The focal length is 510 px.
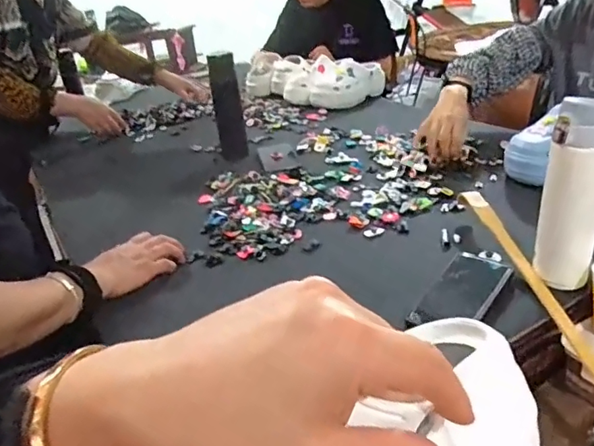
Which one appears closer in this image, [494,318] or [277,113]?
[494,318]

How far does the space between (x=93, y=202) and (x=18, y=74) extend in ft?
1.748

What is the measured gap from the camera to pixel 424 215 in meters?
0.833

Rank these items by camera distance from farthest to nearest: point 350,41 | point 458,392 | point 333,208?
point 350,41
point 333,208
point 458,392

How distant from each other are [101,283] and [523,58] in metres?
1.016

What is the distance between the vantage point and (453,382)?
20.5 cm

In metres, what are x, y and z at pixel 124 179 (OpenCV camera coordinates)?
(-0.384, -0.098, 1.148)

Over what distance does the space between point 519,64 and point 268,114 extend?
2.164 ft

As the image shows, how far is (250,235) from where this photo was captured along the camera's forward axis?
820 millimetres

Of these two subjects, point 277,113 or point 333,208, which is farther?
point 277,113

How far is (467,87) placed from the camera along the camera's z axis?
1062 mm

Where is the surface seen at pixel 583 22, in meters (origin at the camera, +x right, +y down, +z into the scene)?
(0.620, -0.435, 1.114)

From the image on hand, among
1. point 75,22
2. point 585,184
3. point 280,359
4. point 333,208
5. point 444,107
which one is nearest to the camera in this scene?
point 280,359

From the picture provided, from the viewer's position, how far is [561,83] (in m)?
1.151

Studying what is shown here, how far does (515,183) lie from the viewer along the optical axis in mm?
925

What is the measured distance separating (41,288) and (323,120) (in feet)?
3.098

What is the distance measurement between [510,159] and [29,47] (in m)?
1.207

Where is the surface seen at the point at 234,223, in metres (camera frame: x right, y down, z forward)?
(-0.105, 0.002, 0.867)

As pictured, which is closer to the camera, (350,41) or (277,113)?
(277,113)

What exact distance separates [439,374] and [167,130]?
1.385 metres

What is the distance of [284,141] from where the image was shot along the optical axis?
4.155 ft

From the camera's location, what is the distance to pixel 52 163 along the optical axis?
4.258 feet

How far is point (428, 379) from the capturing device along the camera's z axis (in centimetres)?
19.8
